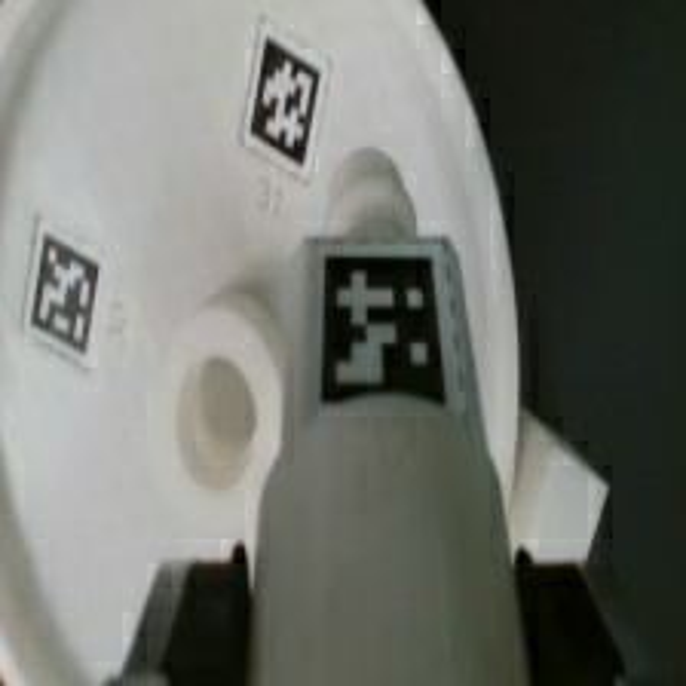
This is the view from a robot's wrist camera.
From the viewpoint of this photo, the spot at pixel (7, 537) is 18.2cm away.
From where the picture was taken, the spot at pixel (540, 500) is about 16.5cm away.
Of the spot at pixel (470, 96) and the spot at pixel (218, 610), the more remote from the camera is the spot at pixel (470, 96).
The spot at pixel (519, 169) sits 18.0cm from the camera.
From the spot at pixel (136, 298) to the spot at pixel (540, 500) it is 15.0cm.
The scene depth at the spot at pixel (525, 467) is 17.3cm.
The vector from the spot at pixel (470, 96) to the spot at pixel (7, 537) has a length of 19.6cm.
